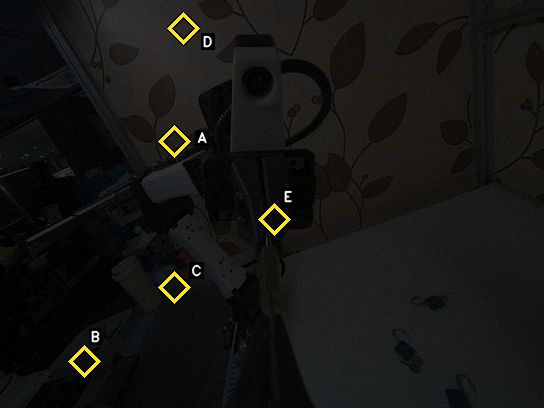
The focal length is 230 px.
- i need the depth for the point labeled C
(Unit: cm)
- 88.9 cm
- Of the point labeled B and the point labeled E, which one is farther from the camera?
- The point labeled B
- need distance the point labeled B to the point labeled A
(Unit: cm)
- 72.1 cm
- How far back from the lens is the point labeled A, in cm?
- 71.7 cm
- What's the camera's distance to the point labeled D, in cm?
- 59.7 cm
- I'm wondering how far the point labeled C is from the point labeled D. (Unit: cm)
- 81.0 cm
